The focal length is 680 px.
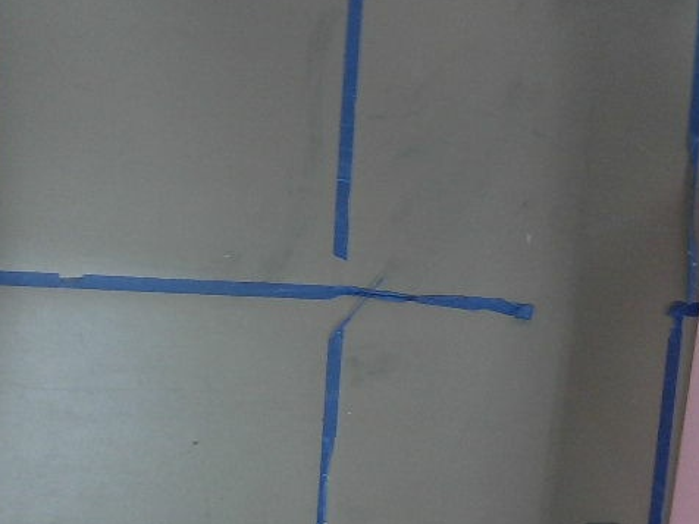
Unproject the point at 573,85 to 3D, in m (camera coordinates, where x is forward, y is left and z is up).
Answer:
(0.466, -0.148, 0.117)

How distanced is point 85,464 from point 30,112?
9.44 inches

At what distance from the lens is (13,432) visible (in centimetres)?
45.1

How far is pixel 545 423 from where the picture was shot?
1.554 feet

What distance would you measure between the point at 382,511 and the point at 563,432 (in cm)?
13.7

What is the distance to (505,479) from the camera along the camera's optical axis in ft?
1.554

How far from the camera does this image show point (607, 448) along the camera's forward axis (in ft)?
1.563

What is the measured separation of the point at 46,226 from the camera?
17.62 inches

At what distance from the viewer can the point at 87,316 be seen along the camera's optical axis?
45.1cm

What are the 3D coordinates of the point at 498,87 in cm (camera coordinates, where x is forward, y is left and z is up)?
(46.3, -9.8, 11.5)

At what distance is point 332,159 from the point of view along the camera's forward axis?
45.8cm

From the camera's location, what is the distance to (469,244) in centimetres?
46.6

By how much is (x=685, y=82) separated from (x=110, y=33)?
381mm

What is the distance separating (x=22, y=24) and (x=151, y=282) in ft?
0.613

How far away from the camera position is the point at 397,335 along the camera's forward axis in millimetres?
465

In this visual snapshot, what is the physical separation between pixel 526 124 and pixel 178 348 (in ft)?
0.912

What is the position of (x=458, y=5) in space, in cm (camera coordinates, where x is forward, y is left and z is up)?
(45.9, -7.1, 16.8)

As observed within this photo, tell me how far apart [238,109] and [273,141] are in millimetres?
31
